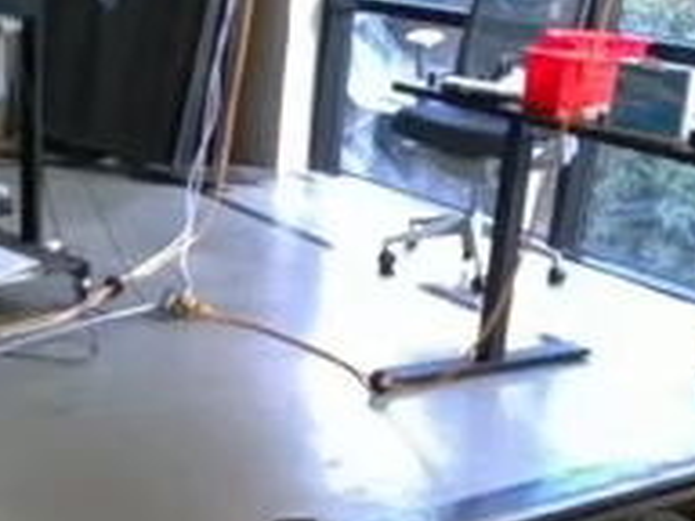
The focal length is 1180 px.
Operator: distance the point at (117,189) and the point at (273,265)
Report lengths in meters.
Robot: ~0.961m
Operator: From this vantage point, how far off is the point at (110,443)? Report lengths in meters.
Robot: ~2.514m
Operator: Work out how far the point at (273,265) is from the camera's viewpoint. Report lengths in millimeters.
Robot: ~3904mm
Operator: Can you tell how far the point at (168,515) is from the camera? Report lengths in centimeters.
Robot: ~223.1cm
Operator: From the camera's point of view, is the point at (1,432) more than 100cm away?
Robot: yes
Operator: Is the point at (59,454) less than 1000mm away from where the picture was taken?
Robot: no
